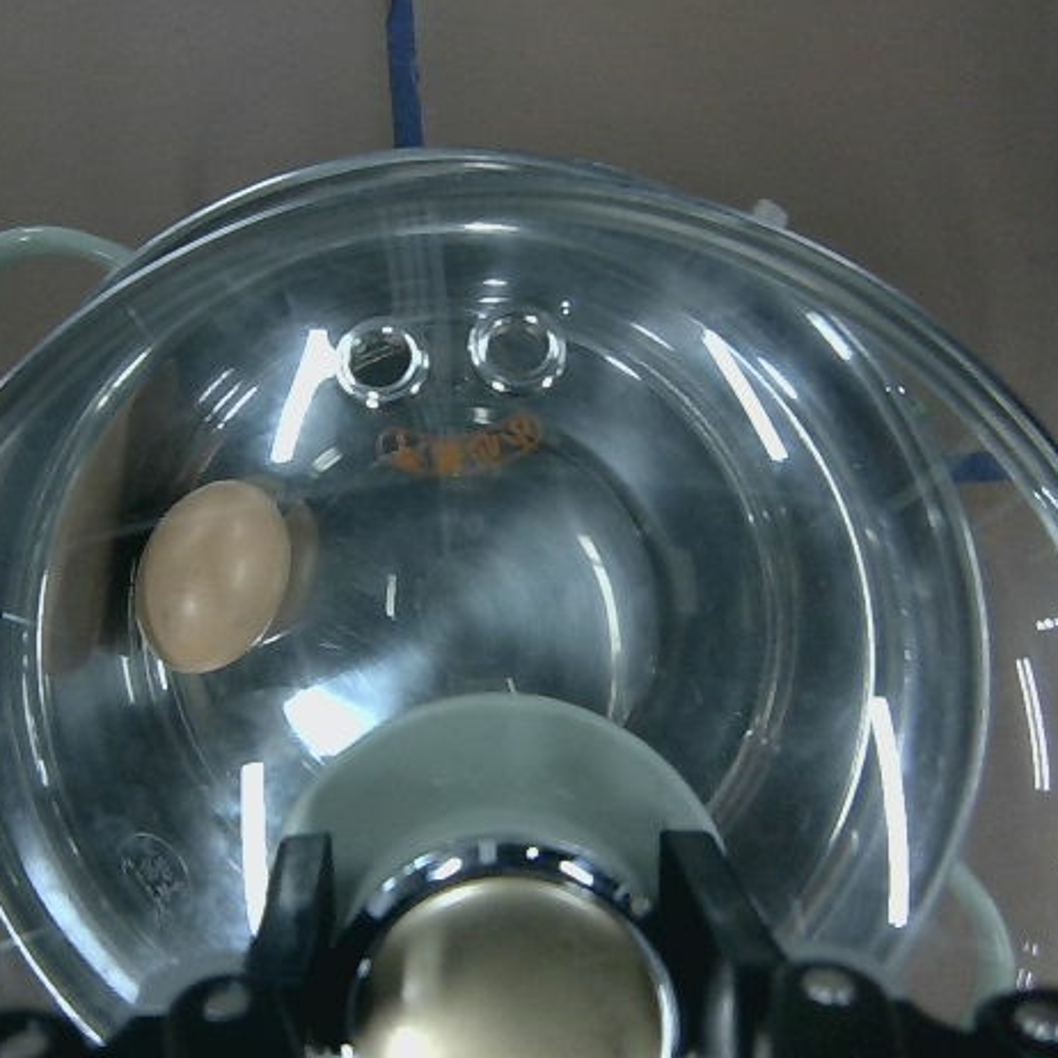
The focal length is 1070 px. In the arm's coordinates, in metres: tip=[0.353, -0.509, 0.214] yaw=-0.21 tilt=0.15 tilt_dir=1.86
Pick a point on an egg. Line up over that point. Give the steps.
Egg: pixel (218, 553)
Where the gripper would land: (493, 891)
Error right in the image ≈ -0.066 m
Error up in the image ≈ 0.050 m
Image right, in the arm's axes = (cos(yaw), sin(yaw)) = (cos(-0.21), sin(-0.21)) = (0.978, -0.208)
Image up, in the arm's axes = (-sin(yaw), cos(yaw)) = (0.208, 0.978)
Move = error right * image right + error up * image up = -0.066 * (0.978, -0.208) + 0.050 * (0.208, 0.978) = (-0.054, 0.063) m
Target = tip + move = (0.353, -0.509) + (-0.054, 0.063) = (0.299, -0.446) m
Distance to move = sqrt((-0.054)^2 + 0.063^2) = 0.083 m
Lined up already (within 0.02 m)? 0.083 >= 0.02, so no
